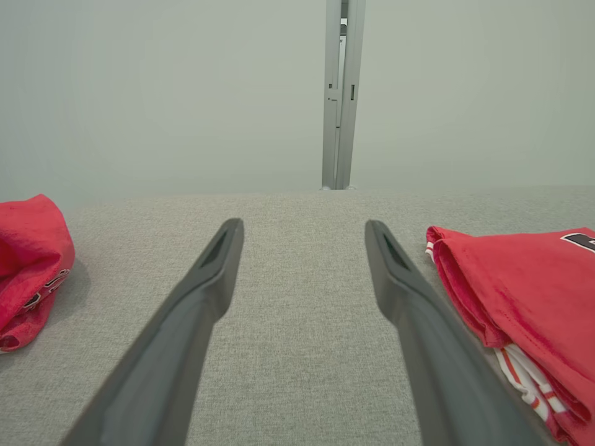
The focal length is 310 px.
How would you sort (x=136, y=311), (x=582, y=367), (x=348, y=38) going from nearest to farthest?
1. (x=582, y=367)
2. (x=136, y=311)
3. (x=348, y=38)

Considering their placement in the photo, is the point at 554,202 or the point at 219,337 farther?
the point at 554,202

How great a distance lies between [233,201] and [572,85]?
911mm

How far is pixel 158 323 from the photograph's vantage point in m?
0.066

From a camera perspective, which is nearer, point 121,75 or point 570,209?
point 570,209

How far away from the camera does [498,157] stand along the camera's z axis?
0.832m

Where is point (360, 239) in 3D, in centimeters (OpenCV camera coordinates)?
(7.4, 1.9, 36.1)

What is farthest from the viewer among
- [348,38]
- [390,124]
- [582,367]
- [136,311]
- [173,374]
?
[390,124]

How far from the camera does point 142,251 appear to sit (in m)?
0.352

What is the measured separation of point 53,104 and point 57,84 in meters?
0.052

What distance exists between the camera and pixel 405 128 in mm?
775

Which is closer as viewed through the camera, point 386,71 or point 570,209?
point 570,209

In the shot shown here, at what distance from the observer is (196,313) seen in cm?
7.1

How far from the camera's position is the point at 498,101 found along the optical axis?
755mm

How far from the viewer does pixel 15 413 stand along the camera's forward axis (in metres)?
0.199

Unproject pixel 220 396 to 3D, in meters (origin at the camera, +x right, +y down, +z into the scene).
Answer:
(-0.053, 0.121, 0.211)

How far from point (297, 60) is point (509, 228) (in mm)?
552

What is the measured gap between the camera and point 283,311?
0.886 feet

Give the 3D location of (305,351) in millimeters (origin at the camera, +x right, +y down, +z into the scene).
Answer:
(6, 100, 238)

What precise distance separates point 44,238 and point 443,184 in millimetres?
876

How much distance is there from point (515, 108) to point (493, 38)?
0.629 ft

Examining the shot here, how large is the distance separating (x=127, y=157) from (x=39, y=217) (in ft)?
1.834

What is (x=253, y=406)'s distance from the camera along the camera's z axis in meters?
0.207
